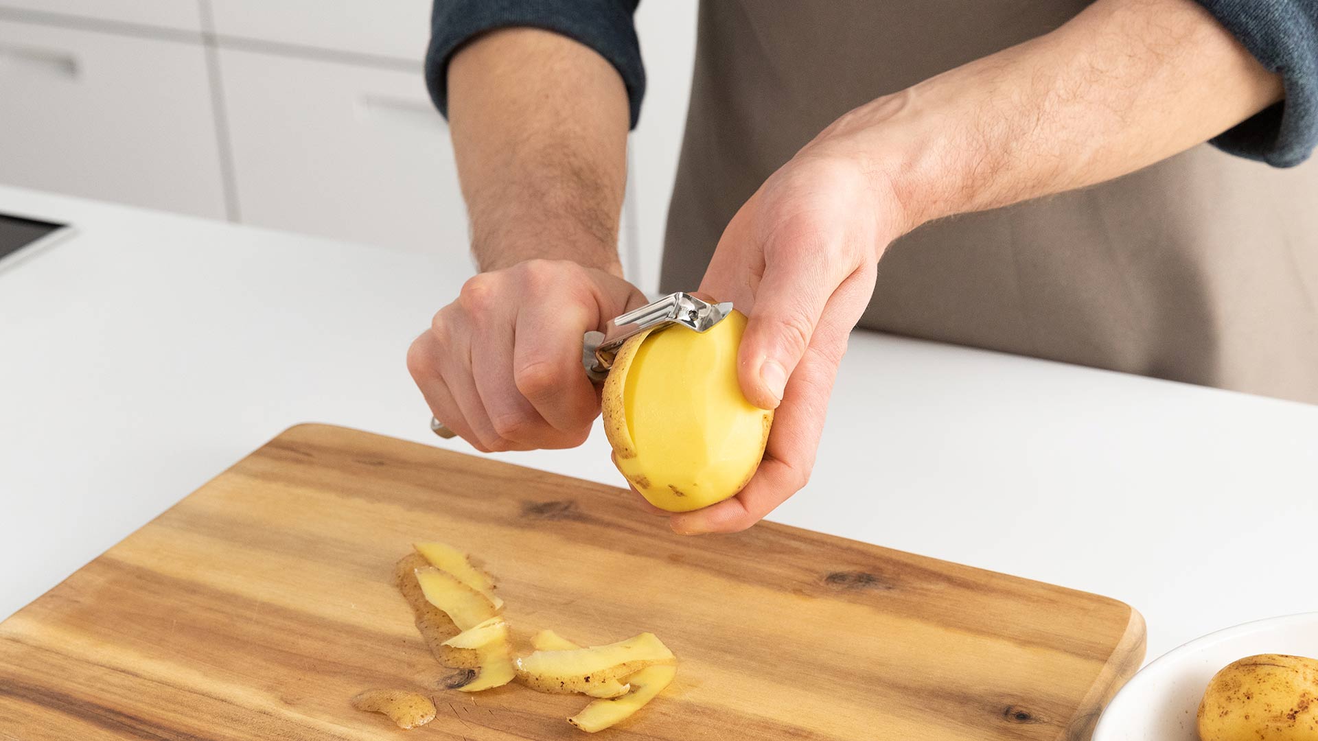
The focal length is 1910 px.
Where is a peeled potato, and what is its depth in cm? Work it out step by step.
Pixel: (684, 417)
Endpoints: (674, 327), (695, 506)
Size in pixels = √((695 - 674)² + (506 - 327)²) = 180 px
True size ≈ 8.4 cm
Depth = focal length · true size / size in pixels = 1910 · 8.4 / 180 = 89.1 cm
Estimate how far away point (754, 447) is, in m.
0.89
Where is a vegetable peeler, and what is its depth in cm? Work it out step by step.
Pixel: (630, 328)
Endpoints: (430, 426), (730, 302)
Size in pixels = √((730 - 430)² + (426 - 302)²) = 325 px
True size ≈ 15.1 cm
Depth = focal length · true size / size in pixels = 1910 · 15.1 / 325 = 88.7 cm
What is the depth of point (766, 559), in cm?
99.9
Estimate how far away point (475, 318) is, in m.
0.98
